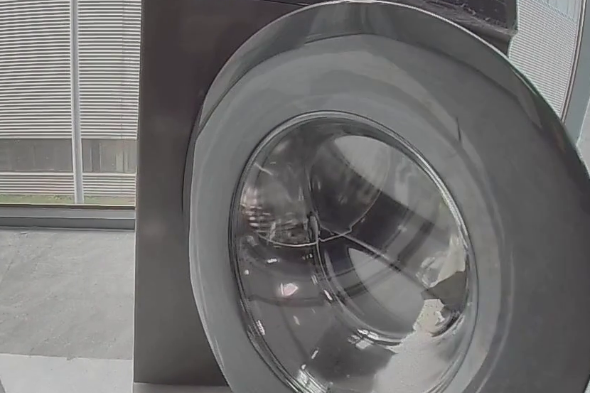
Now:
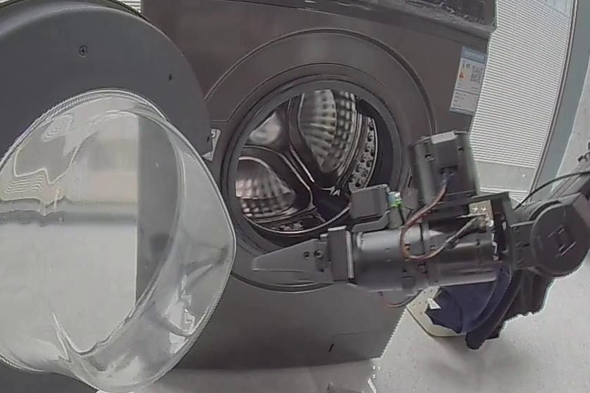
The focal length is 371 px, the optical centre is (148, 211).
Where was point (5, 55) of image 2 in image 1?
moved
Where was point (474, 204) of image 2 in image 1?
moved
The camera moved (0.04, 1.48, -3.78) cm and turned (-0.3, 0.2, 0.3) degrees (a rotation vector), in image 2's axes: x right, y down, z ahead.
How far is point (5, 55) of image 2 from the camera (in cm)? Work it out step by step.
Match in image 1: it moved, so can't triangulate
Estimated depth ≈ 22.8 cm
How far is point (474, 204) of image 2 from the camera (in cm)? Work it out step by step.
Match in image 1: it moved, so can't triangulate
Estimated depth ≈ 23.5 cm
